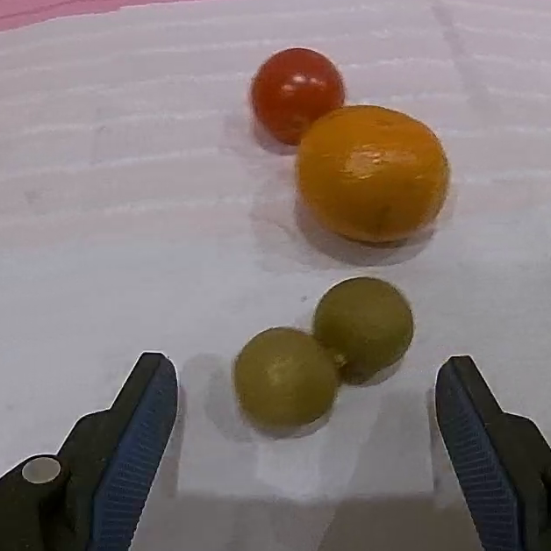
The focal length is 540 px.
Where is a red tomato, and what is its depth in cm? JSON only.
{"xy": [298, 86], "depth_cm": 16.0}
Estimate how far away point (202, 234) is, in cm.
15.8
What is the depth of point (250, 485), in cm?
11.8
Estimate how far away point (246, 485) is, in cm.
11.8
